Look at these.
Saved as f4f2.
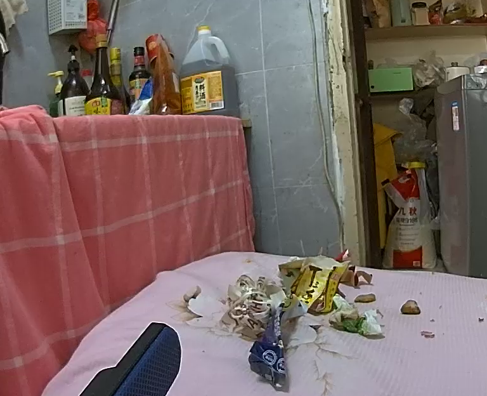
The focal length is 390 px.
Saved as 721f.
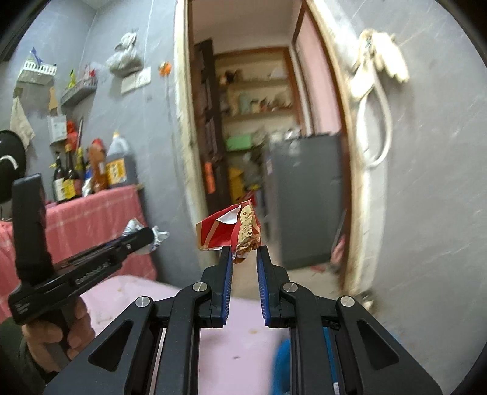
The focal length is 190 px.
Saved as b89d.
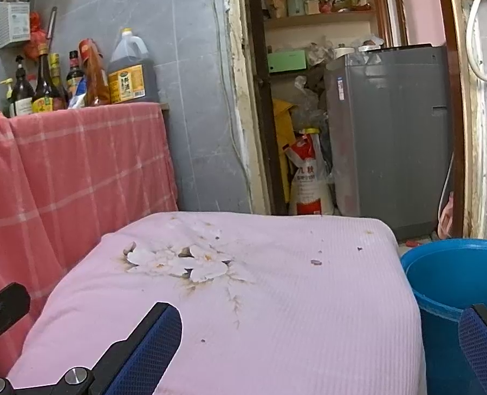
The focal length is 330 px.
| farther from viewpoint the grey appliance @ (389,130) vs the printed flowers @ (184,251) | grey appliance |
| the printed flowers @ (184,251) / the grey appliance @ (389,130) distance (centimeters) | 106.9 |
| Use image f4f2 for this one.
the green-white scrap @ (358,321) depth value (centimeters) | 36.8 |
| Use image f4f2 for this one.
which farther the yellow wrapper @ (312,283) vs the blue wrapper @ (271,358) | yellow wrapper |
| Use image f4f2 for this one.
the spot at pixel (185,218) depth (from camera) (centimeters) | 66.6 |
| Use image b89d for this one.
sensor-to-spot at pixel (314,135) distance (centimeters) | 185.1 |
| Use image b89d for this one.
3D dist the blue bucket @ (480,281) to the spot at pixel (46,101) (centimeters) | 114.3 |
